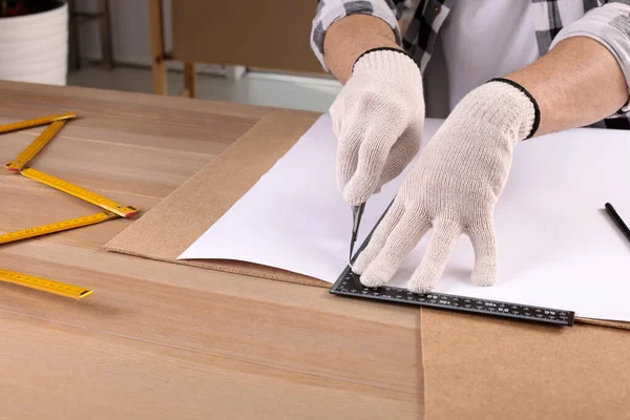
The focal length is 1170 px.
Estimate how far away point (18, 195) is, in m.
1.201
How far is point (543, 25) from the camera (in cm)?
139.9
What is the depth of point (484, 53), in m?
1.512
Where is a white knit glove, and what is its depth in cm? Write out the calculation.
Location: (454, 190)
Edges: (380, 285), (519, 87)
Apparent span = sqrt((519 - 380)^2 + (285 - 87)^2) = 242 px
True span: about 21.6 cm
Depth = focal length * true span / apparent span = 1170 * 21.6 / 242 = 104.4 cm
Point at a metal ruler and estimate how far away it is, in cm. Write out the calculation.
Location: (448, 301)
Edges: (333, 285), (572, 320)
Apparent span = sqrt((572 - 333)^2 + (320 - 285)^2) = 242 px
True span: about 20.8 cm
Depth = focal length * true span / apparent span = 1170 * 20.8 / 242 = 100.6 cm
